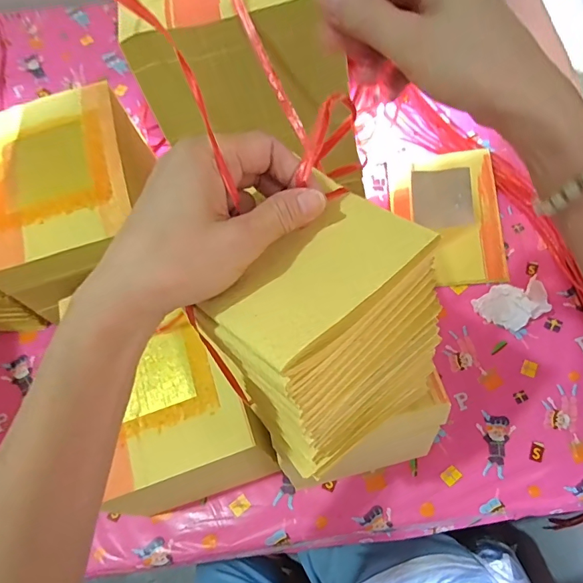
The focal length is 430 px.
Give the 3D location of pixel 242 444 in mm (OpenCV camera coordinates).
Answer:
(-45, 150, 413)

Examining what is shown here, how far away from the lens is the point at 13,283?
20.48 inches

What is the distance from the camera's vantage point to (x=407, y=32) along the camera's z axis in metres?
0.23

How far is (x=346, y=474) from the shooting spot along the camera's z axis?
487 millimetres

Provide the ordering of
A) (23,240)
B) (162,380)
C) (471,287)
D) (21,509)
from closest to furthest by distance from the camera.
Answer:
(21,509) < (162,380) < (23,240) < (471,287)

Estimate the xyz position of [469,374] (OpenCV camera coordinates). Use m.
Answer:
(0.229, 0.107, 0.510)

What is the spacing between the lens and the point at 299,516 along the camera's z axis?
1.519 feet

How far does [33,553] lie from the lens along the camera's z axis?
208mm

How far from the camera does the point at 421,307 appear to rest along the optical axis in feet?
0.86

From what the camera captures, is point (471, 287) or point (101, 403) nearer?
point (101, 403)

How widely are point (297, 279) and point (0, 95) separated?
0.87 m

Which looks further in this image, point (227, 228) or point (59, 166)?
point (59, 166)

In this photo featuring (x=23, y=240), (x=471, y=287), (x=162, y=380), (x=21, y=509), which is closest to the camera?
(x=21, y=509)

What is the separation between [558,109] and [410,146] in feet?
1.72

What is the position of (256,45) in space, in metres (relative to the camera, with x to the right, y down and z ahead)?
(-0.018, -0.168, 0.351)

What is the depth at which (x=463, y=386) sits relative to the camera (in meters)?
0.51

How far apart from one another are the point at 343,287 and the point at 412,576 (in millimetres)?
488

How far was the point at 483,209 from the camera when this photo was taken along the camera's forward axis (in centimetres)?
62.3

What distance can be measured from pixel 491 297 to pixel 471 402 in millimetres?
142

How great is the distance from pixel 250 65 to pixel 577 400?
488 millimetres

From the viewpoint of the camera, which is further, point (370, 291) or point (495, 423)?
point (495, 423)

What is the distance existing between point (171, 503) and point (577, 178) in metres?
0.50

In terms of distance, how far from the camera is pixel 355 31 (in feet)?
0.82
